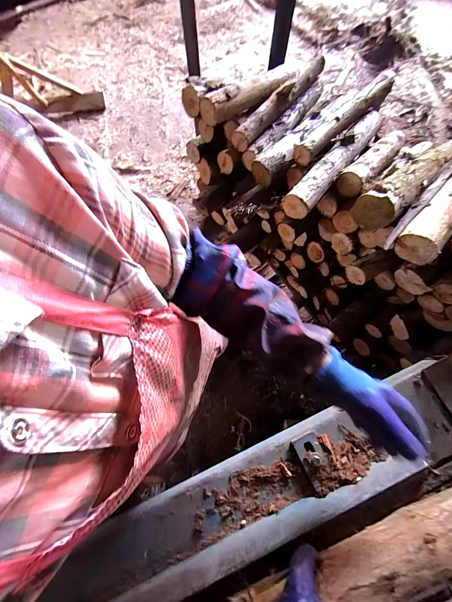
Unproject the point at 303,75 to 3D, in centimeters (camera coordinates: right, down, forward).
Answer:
(28.4, -84.8, 97.5)

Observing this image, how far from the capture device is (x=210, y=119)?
2.940 ft

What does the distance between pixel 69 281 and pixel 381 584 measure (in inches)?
19.62

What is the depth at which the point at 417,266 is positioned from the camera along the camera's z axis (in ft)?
2.20

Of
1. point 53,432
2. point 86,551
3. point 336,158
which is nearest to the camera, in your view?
point 53,432

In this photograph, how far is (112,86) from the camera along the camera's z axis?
7.084ft

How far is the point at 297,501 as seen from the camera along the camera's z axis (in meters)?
0.43

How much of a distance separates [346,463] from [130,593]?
38.2 centimetres

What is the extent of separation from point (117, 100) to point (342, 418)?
2.75 meters

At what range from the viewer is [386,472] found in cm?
42.2

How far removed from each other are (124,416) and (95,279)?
0.13m

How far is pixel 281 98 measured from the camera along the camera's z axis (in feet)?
3.10

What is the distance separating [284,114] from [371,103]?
11.73 inches

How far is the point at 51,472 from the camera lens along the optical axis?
0.18 m

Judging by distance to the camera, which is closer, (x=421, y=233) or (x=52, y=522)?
(x=52, y=522)

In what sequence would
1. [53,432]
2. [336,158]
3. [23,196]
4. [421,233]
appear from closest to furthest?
[23,196] < [53,432] < [421,233] < [336,158]

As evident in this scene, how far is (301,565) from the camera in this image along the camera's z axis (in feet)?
1.15

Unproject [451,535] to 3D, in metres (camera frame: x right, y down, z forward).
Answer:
(0.286, 0.299, 0.353)

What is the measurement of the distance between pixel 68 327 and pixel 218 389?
129.2 cm

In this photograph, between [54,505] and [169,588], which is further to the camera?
[169,588]

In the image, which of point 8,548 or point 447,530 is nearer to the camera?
point 8,548

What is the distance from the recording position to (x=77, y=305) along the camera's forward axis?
18.5 cm

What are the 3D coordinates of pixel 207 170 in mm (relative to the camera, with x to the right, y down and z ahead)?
(-78, -514, 1016)
